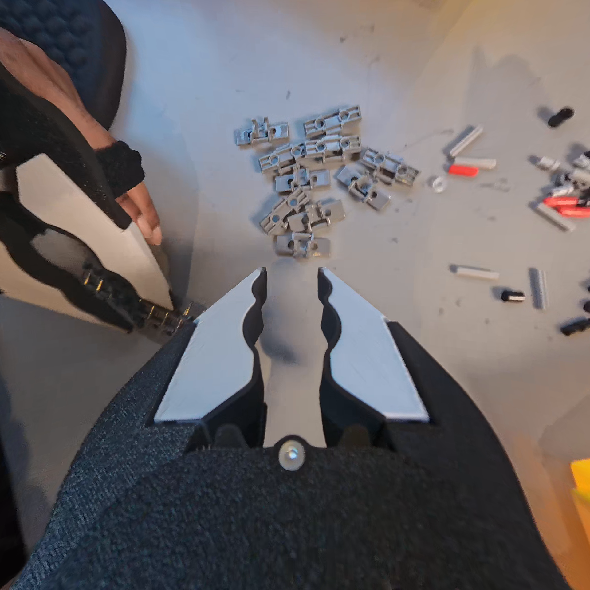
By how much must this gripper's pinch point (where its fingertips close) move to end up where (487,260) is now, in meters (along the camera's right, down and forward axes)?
(0.121, -0.007, 0.003)

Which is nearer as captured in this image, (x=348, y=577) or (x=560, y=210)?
(x=348, y=577)

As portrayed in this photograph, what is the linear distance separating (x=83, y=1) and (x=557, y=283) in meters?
0.379

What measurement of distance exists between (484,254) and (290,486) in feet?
0.568

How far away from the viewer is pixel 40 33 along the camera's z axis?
7.30 inches

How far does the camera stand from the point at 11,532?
20.5cm

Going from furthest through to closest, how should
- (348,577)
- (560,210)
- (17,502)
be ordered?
(17,502) > (560,210) > (348,577)

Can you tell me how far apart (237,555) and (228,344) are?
0.052 metres

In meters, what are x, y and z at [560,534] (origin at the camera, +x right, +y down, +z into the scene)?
(0.156, 0.141, 0.146)

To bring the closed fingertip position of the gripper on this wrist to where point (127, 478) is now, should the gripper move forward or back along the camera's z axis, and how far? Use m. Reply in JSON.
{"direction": "back", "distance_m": 0.101}

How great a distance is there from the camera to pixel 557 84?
0.494 ft

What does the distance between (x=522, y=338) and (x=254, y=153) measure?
0.705 ft

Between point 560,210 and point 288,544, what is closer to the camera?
point 288,544

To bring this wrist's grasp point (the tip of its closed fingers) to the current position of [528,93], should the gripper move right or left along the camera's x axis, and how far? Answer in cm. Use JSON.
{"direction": "right", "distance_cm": 14.5}

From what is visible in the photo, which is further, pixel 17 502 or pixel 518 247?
pixel 17 502

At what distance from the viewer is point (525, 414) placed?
0.150 m

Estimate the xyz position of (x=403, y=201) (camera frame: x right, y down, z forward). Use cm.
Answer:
(7.2, -6.2, 16.4)

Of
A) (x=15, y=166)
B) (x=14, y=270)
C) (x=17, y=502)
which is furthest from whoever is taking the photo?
(x=17, y=502)

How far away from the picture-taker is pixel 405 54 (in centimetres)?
16.5

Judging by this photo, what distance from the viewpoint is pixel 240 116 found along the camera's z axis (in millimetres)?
183

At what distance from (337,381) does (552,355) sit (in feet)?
0.532

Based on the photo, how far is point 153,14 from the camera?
0.637 feet

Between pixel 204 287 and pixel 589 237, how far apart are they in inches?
9.70

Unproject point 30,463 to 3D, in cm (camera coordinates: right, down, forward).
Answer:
(-21.5, 13.7, 20.1)

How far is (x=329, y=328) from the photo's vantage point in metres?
0.109

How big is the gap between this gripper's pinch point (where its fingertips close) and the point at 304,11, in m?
0.189

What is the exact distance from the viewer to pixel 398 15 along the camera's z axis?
0.544 feet
